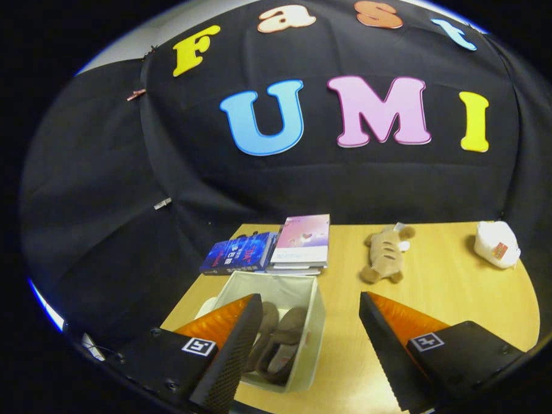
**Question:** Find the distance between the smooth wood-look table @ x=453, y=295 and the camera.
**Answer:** 12.3 in

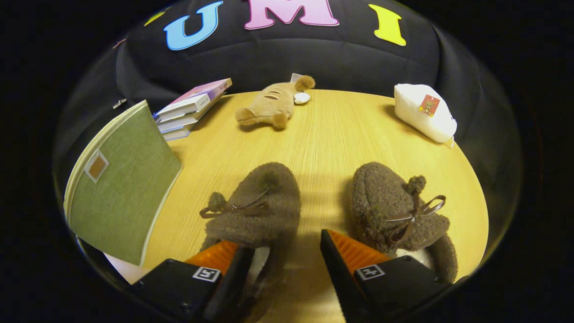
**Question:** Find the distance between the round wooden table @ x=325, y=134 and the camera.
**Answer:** 12.7 in

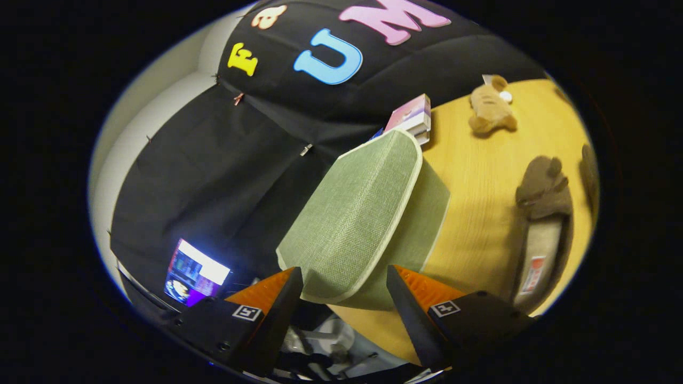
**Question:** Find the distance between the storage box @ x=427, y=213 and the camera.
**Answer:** 9.6 in

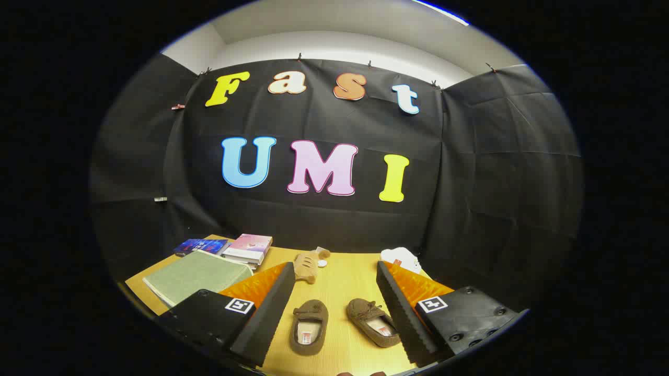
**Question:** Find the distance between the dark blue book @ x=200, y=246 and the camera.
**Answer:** 22.2 in

